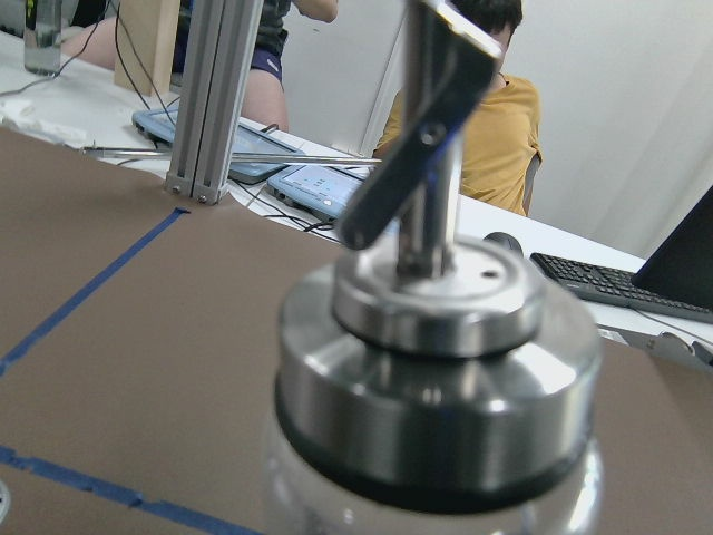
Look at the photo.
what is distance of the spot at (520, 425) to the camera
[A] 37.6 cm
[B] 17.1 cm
[B]
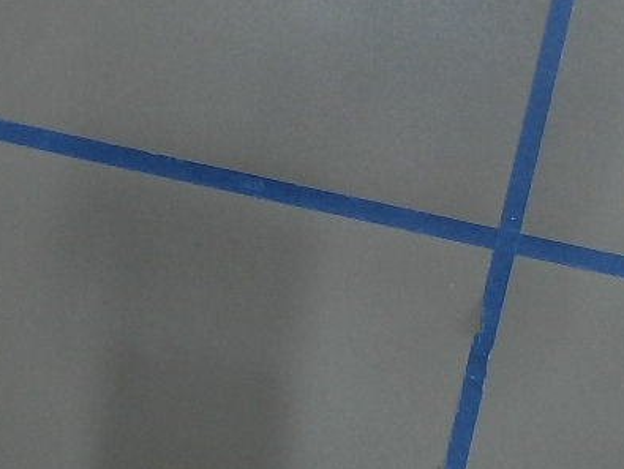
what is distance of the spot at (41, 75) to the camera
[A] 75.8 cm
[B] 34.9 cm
[B]
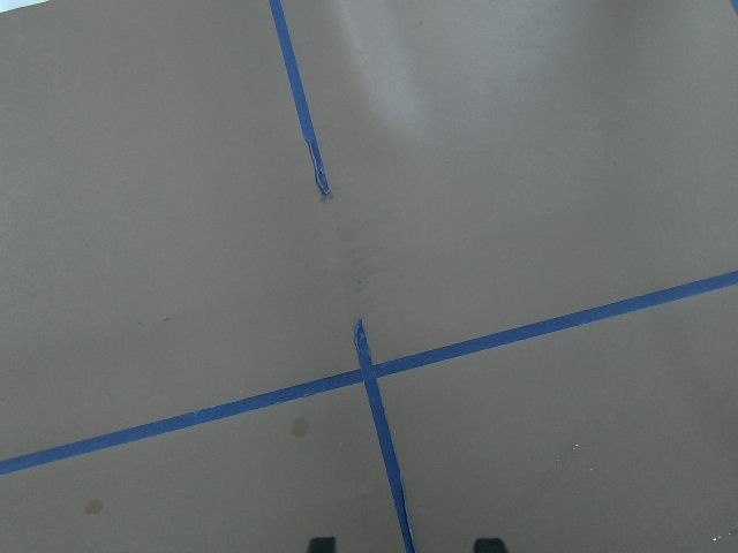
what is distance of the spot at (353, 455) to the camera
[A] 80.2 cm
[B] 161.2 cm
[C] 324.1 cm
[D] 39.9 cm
[D]
